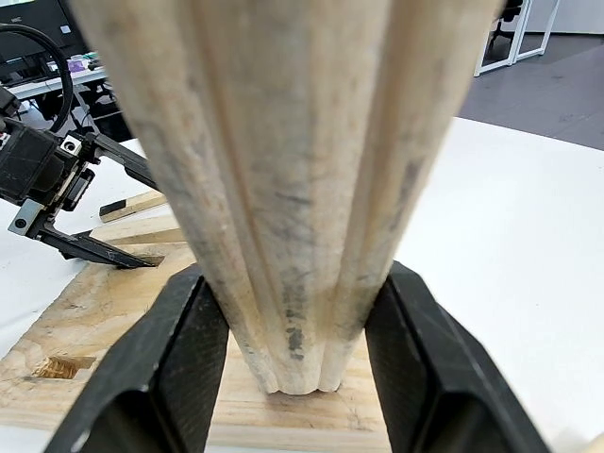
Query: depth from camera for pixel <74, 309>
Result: Close to 0.191 m.
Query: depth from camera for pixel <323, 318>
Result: Close to 0.075 m.
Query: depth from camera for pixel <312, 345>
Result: Close to 0.085 m.
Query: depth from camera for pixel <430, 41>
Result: Close to 0.037 m.
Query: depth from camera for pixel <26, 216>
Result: Close to 0.193 m.
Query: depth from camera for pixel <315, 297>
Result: Close to 0.067 m.
